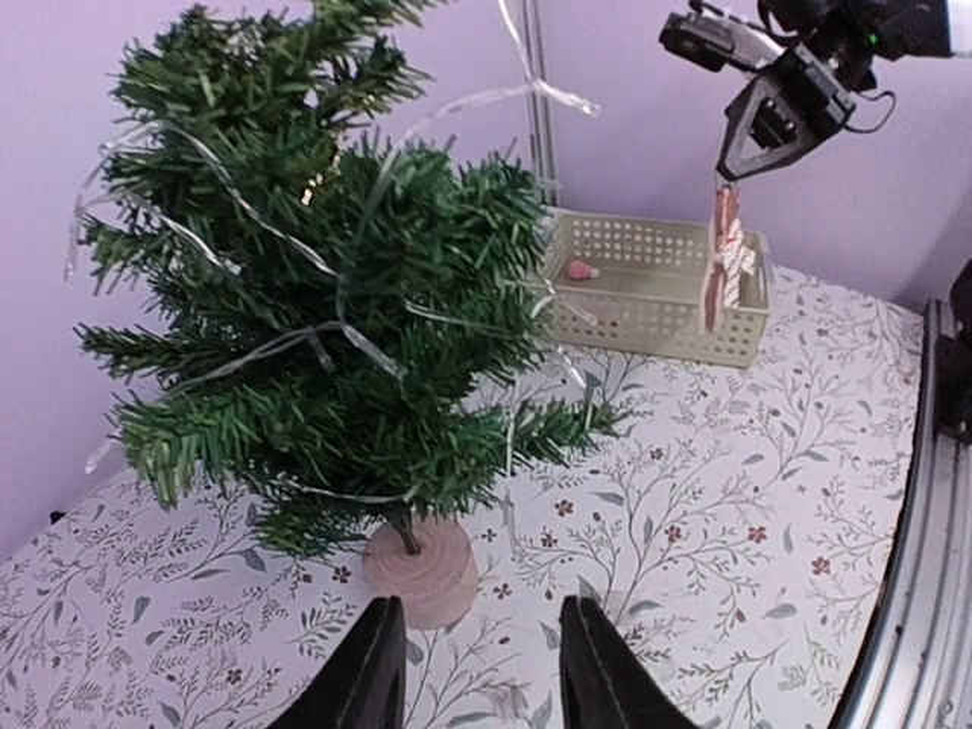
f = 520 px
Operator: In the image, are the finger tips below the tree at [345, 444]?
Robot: yes
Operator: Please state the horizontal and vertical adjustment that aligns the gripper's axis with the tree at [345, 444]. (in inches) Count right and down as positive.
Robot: [-2.0, 0.8]
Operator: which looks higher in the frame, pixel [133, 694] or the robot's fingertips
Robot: the robot's fingertips
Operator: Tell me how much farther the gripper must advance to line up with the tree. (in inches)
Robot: 3.5
